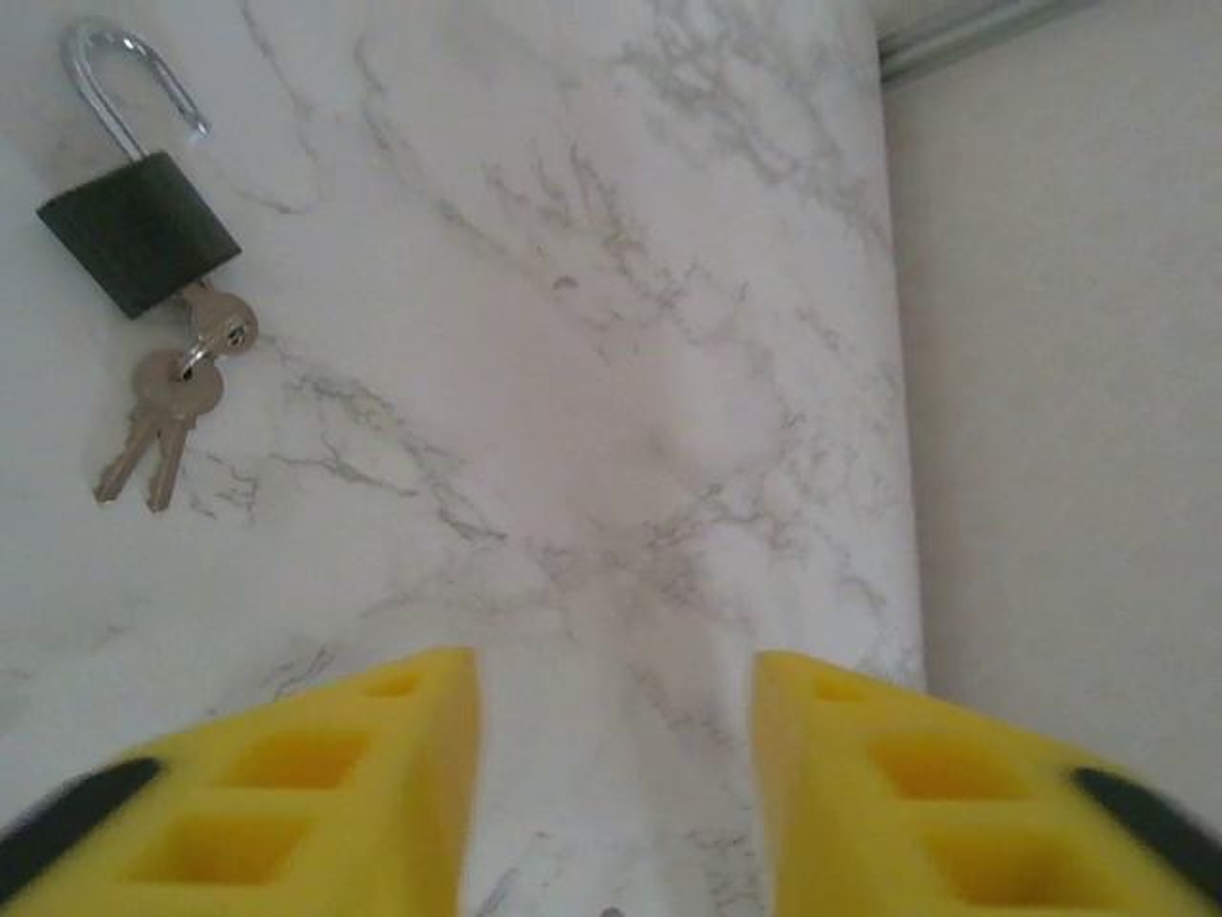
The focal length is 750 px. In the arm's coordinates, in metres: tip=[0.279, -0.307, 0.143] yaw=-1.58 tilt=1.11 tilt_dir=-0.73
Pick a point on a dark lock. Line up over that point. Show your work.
Dark lock: at (138, 228)
Going straight down, the gripper lands at: (176, 654)
Error right in the picture ≈ -0.027 m
Error up in the picture ≈ 0.094 m
Picture right, in the arm's axes = (cos(yaw), sin(yaw)) = (cos(-1.58), sin(-1.58)) = (-0.009, -1.000)
Picture up, in the arm's axes = (-sin(yaw), cos(yaw)) = (1.000, -0.009)
Move = error right * picture right + error up * picture up = -0.027 * (-0.009, -1.000) + 0.094 * (1.000, -0.009) = (0.094, 0.026) m
Target = tip + move = (0.279, -0.307) + (0.094, 0.026) = (0.373, -0.281) m
Length of the move = sqrt(0.094^2 + 0.026^2) = 0.098 m
Lined up to begin with (within 0.02 m)? 0.098 >= 0.02, so no
